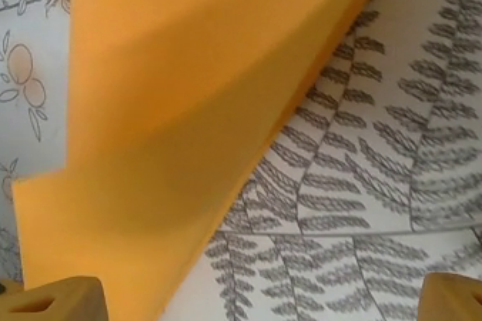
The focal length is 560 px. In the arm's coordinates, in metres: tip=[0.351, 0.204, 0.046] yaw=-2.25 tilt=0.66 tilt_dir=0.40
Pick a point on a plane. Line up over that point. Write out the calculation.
Plane: pixel (216, 43)
Going straight down, the gripper lands at: (343, 240)
Error right in the image ≈ -0.026 m
Error up in the image ≈ 0.042 m
Image right, in the arm's axes = (cos(yaw), sin(yaw)) = (cos(-2.25), sin(-2.25)) = (-0.628, -0.778)
Image up, in the arm's axes = (-sin(yaw), cos(yaw)) = (0.778, -0.628)
Move = error right · image right + error up · image up = -0.026 · (-0.628, -0.778) + 0.042 · (0.778, -0.628) = (0.049, -0.006) m
Target = tip + move = (0.351, 0.204) + (0.049, -0.006) = (0.400, 0.198) m
Distance to move = √(0.049² + (-0.006)²) = 0.049 m
Lined up before the move (within 0.02 m)? 0.049 ≥ 0.02, so no
